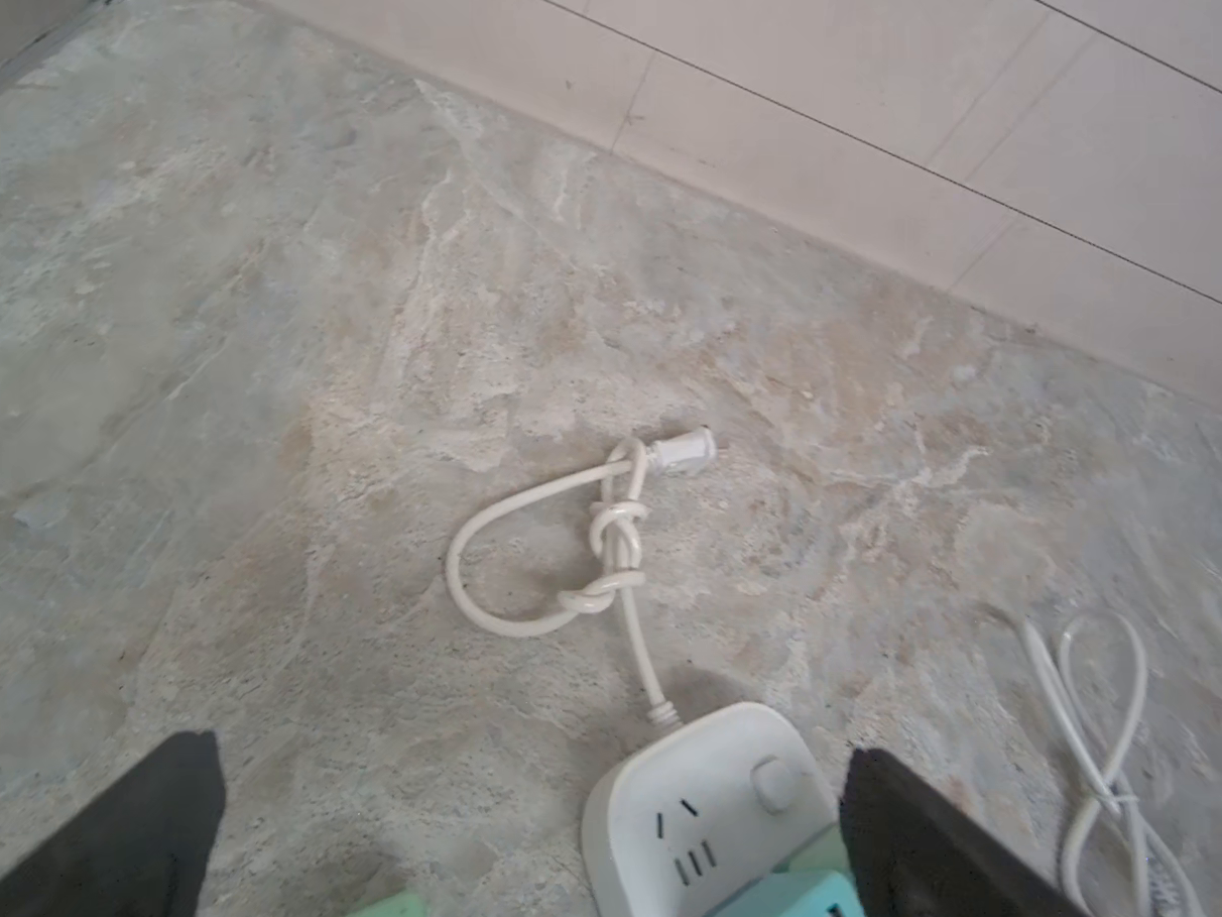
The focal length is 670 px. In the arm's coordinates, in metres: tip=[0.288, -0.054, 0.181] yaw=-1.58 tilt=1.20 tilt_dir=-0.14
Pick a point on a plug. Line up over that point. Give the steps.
Plug: at (683, 452)
Spot straight below the gripper: (352, 910)
Error right in the image ≈ 0.137 m
Error up in the image ≈ 0.181 m
Image right, in the arm's axes = (cos(yaw), sin(yaw)) = (cos(-1.58), sin(-1.58)) = (-0.009, -1.000)
Image up, in the arm's axes = (-sin(yaw), cos(yaw)) = (1.000, -0.009)
Move = error right * image right + error up * image up = 0.137 * (-0.009, -1.000) + 0.181 * (1.000, -0.009) = (0.180, -0.139) m
Goal = tip + move = (0.288, -0.054) + (0.180, -0.139) = (0.468, -0.193) m
Distance to move = sqrt(0.180^2 + (-0.139)^2) = 0.227 m
Lined up already (within 0.02 m)? 0.227 >= 0.02, so no
